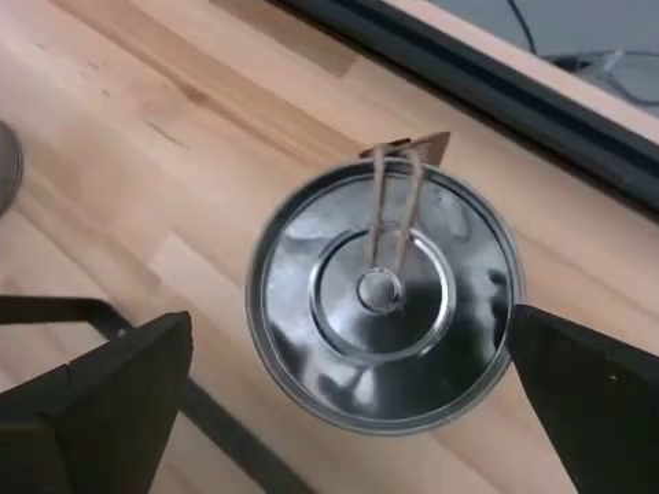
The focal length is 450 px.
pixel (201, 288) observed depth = 23 centimetres
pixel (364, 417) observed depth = 12 centimetres
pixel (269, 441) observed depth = 21 centimetres
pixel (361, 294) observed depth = 13 centimetres
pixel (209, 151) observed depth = 24 centimetres
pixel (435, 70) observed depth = 21 centimetres
